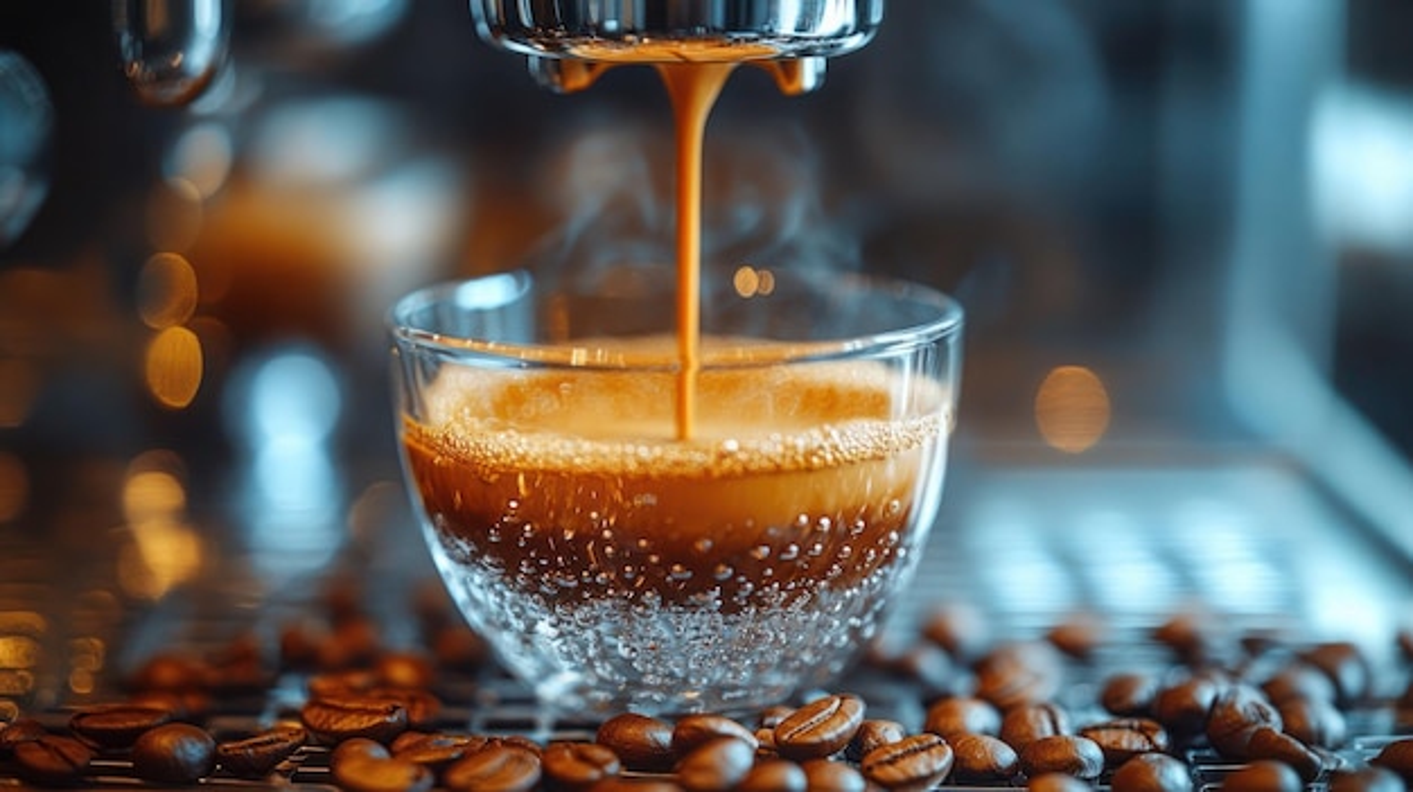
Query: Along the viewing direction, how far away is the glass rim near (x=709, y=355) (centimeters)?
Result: 32.1 centimeters.
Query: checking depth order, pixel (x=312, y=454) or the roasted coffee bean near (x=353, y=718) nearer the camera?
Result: The roasted coffee bean near (x=353, y=718).
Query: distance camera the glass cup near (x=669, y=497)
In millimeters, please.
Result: 320 millimeters.
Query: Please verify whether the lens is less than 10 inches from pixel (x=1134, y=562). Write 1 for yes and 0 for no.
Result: 0
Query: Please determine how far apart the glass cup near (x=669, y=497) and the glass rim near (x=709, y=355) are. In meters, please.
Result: 0.017 meters.
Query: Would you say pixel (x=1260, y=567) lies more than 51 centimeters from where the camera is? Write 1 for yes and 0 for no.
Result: 0
